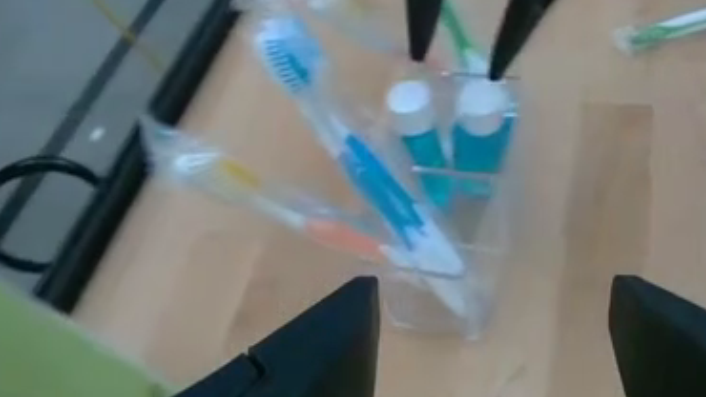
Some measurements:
how far from the white cap at column 411, row 96 are the gripper tips right now
0.221m.

